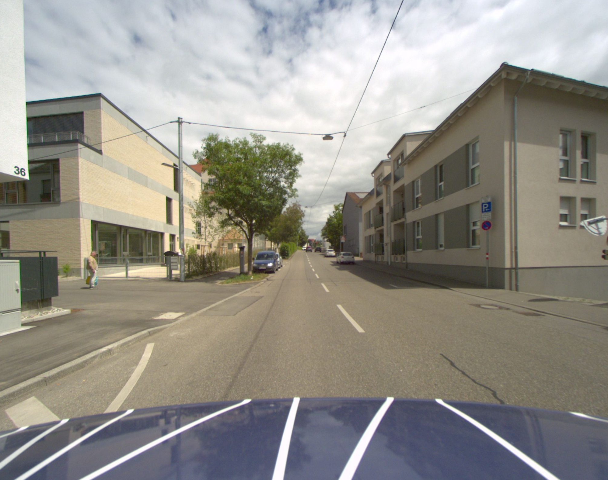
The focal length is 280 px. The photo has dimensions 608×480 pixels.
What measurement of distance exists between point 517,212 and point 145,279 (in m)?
18.2

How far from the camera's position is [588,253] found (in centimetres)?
1249

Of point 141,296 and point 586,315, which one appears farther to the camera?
point 141,296

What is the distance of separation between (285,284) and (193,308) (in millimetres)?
6805

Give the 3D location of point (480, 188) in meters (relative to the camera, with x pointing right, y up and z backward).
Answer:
(7.79, 2.27, -12.71)

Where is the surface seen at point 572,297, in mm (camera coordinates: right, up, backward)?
(11482, -2485, -12033)

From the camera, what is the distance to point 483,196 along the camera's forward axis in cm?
1216

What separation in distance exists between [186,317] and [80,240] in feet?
43.5

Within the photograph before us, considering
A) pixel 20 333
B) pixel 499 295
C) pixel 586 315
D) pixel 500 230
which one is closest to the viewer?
pixel 20 333

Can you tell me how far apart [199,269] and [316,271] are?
31.6 feet

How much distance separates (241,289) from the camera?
12522mm

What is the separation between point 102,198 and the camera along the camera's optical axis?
1778cm

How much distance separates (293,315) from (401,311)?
10.1 ft

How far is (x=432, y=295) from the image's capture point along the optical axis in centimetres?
1082

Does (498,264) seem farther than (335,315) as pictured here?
Yes

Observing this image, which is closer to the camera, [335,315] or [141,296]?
[335,315]

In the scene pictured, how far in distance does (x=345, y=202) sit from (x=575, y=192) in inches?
2057

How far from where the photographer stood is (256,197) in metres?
15.1

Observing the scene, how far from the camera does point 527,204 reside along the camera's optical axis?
37.5 ft

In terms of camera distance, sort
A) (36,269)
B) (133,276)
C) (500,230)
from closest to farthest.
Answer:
(36,269)
(500,230)
(133,276)

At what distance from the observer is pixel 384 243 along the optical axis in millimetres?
30256

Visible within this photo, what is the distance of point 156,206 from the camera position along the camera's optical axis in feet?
80.3

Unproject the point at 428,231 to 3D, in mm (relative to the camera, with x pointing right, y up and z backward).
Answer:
(7810, 462, -17710)
